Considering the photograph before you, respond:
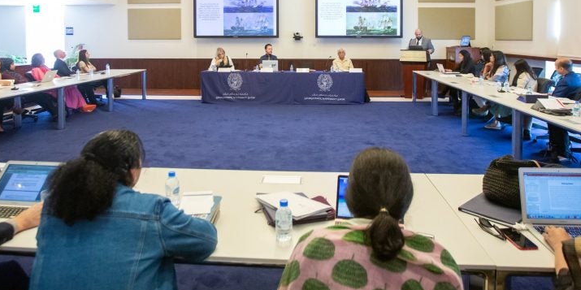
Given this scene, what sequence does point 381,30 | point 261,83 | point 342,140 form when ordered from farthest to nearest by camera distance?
point 381,30
point 261,83
point 342,140

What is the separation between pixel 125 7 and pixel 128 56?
120cm

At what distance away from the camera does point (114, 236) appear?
53.7 inches

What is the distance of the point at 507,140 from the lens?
21.8 ft

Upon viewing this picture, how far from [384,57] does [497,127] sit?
5.22m

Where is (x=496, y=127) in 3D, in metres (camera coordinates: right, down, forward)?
(2.86, -0.25, 7.35)

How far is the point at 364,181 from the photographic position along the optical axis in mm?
1306

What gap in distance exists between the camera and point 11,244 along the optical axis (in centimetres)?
177

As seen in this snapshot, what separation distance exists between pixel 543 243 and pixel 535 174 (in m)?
0.28

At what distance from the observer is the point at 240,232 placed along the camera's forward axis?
1932mm

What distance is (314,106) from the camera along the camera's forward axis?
9.50 meters

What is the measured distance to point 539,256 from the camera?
180 cm

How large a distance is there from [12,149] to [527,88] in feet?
20.7

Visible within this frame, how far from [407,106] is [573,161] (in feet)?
14.4

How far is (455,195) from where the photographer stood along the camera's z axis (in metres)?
2.42

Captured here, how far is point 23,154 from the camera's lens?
5573 mm

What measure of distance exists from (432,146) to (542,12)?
201 inches

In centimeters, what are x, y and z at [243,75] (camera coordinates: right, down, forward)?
(-92, -134, 977)

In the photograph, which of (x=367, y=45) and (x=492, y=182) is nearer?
(x=492, y=182)

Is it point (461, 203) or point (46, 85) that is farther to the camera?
point (46, 85)

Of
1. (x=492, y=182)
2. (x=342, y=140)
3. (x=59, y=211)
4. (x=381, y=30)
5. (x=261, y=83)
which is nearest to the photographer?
(x=59, y=211)

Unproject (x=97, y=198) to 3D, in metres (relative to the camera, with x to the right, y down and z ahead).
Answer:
(-0.53, 0.15, 1.36)

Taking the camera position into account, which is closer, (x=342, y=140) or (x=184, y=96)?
(x=342, y=140)
